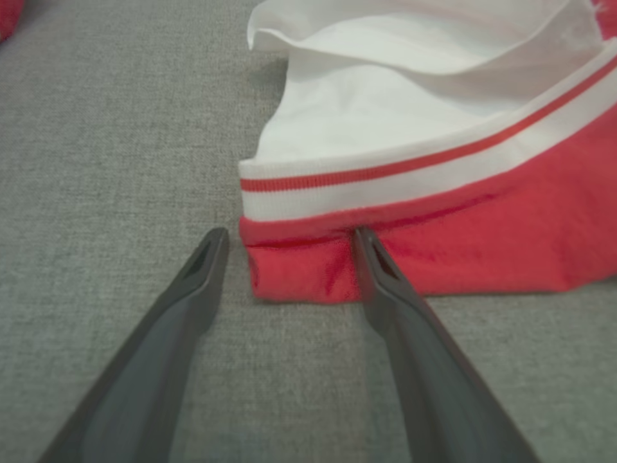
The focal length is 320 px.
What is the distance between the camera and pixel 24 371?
0.075 meters

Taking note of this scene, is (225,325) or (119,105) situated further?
(119,105)

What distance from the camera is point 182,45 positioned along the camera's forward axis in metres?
0.147

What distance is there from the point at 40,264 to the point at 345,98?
112 mm

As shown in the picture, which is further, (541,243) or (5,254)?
(541,243)

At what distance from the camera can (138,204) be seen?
101 millimetres

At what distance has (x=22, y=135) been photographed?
0.109 m

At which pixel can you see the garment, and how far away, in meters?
(512, 224), 0.109 meters

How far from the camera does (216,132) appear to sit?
0.119m

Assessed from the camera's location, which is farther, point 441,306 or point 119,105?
point 119,105

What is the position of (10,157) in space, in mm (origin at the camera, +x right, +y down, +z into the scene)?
(-111, -27, 103)

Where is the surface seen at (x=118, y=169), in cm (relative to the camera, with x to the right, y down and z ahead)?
(-6.9, -2.2, 10.6)

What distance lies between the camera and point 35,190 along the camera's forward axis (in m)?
0.098

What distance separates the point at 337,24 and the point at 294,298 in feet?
0.352

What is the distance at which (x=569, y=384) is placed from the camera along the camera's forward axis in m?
0.093

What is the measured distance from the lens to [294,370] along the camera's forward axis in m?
0.085

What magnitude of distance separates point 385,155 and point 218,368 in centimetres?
7.7

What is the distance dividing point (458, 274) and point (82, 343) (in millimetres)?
112
